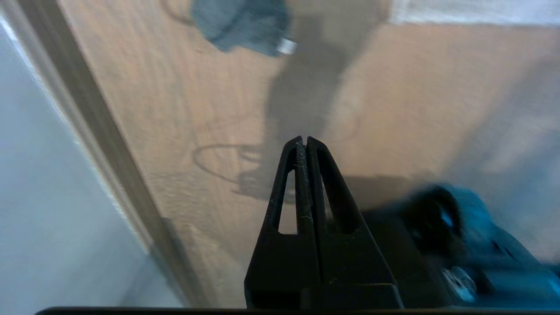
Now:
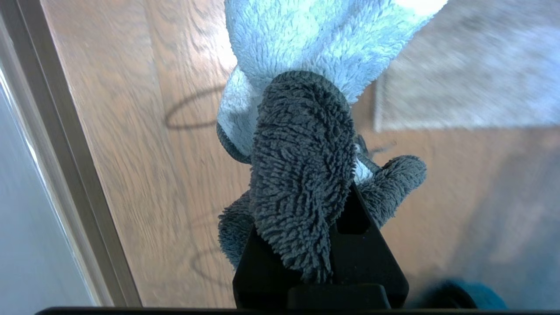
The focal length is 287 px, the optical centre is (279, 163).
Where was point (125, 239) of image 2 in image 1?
[126, 131]
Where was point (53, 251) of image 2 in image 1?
[55, 138]
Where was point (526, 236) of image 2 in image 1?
[526, 147]
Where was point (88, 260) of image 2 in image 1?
[92, 149]
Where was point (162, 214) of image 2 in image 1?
[161, 107]
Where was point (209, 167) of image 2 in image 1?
[207, 58]
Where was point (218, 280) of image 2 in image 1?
[220, 174]
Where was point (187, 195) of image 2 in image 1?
[185, 88]
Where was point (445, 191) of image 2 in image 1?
[455, 97]
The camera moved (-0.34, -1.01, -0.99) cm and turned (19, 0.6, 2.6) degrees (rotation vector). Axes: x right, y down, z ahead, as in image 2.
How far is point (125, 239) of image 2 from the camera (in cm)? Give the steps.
Same point in image 1: (126, 131)
Lens distortion: small
Corrected for the turn = (126, 131) rotated by (-19, -0.6, -2.6) degrees = (119, 235)
Disparity in x = 119 - 125 = -6 px, too small to triangulate
Estimated depth ~ 46.9 cm
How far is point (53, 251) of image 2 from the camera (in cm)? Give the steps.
Same point in image 1: (55, 138)
Lens distortion: small
Corrected for the turn = (55, 138) rotated by (-19, -0.6, -2.6) degrees = (44, 246)
Disparity in x = 44 - 53 = -9 px, too small to triangulate
Estimated depth ~ 35.4 cm
